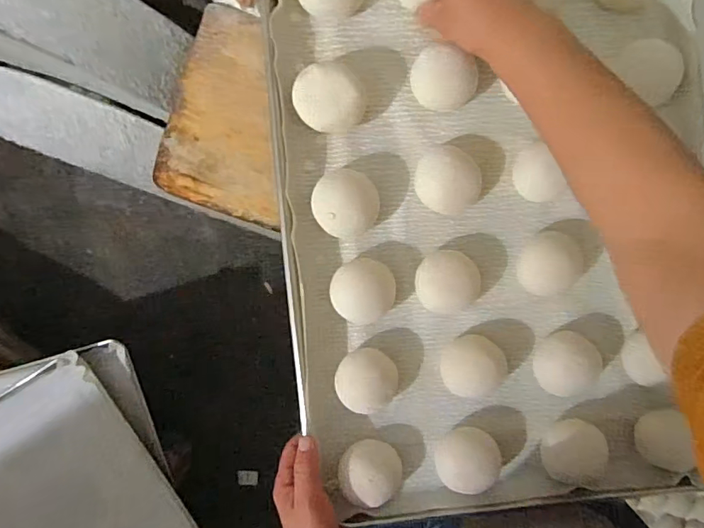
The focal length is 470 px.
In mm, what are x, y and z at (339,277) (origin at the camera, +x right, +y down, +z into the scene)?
(-10, 14, 447)

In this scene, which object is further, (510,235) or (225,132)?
(225,132)

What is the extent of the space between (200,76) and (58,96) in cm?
38.0

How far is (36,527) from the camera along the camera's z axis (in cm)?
103.5

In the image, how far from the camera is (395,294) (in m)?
0.47

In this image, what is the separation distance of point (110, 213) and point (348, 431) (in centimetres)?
113.6

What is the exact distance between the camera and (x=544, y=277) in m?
0.45

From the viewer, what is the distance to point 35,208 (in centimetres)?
141.3

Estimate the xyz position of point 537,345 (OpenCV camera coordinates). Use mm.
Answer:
(189, 83, 459)

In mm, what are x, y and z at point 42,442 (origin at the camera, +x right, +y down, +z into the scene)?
(-624, 368, 1025)

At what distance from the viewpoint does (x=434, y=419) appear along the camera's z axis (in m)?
0.47

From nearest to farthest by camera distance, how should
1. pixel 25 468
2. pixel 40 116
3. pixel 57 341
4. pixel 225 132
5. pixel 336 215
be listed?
pixel 336 215 < pixel 225 132 < pixel 40 116 < pixel 25 468 < pixel 57 341

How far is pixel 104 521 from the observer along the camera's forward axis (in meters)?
1.05

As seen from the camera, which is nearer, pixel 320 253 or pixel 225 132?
pixel 320 253

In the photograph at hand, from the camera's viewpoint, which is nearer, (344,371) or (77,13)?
(344,371)

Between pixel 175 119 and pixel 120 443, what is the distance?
77.8cm

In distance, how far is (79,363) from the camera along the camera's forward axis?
100.3 cm

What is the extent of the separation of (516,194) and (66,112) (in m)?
0.72

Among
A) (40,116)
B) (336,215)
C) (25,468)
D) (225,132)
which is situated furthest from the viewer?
(25,468)

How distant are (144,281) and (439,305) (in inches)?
43.60

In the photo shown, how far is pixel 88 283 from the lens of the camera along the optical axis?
1.30 m

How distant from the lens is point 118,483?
1049 millimetres

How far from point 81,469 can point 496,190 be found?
1041 millimetres
